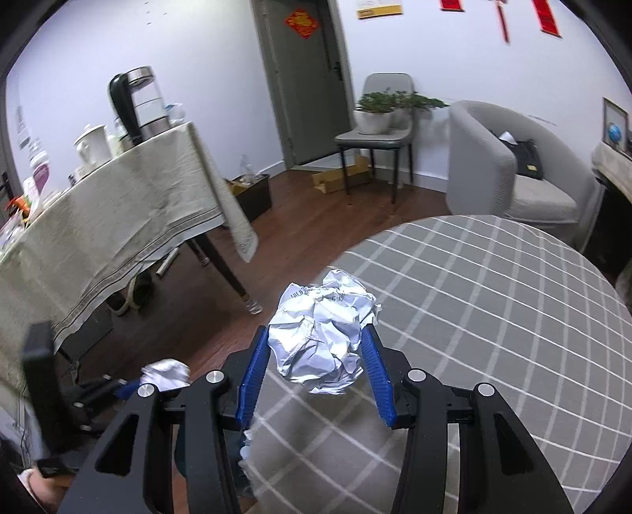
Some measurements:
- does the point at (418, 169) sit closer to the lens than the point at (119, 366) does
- No.
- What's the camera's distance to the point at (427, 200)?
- Around 1.39 m.
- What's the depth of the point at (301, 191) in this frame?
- Around 1.78 m.
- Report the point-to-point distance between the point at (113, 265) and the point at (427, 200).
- Around 1.59 m.
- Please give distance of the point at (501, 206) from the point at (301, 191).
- Around 1.41 m.
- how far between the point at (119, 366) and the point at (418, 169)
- Around 2.12 m.
